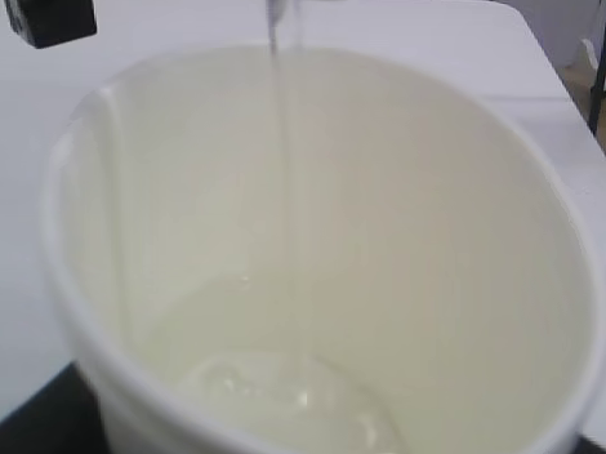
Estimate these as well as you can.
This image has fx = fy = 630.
| farther object (the surface at (405, 41) | the surface at (7, 297)) | The surface at (405, 41) |
| closest between the surface at (21, 120) and the surface at (476, 78) | The surface at (21, 120) |
| depth of the surface at (188, 27) | 45 cm |
| nearer item, the surface at (454, 1) vs the surface at (576, 125) | The surface at (576, 125) |
| distance from the surface at (454, 1) to the surface at (476, 78) | 13 cm |
| Euclidean the surface at (188, 27)–the surface at (576, 125) | 26 cm |
| Euclidean the surface at (7, 297)–the surface at (405, 41) | 31 cm |
